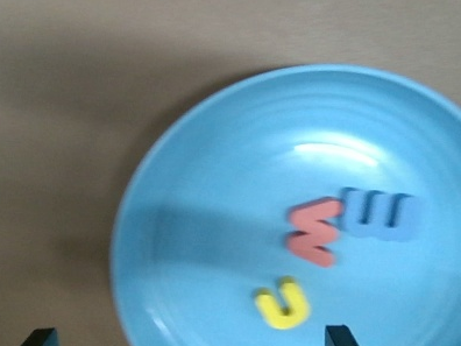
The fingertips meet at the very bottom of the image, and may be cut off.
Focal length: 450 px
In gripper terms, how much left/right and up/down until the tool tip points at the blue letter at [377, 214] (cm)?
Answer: 9.0 right, 2.8 up
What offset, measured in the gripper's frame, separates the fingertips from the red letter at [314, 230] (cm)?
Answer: 5.9 right, 2.0 up, 6.9 forward
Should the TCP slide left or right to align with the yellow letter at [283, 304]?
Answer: right
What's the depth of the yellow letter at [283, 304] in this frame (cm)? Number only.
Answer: 24.2
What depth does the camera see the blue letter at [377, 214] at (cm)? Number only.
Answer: 22.9
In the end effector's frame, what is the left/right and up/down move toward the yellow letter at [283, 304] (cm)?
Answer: 4.4 right, 2.2 down
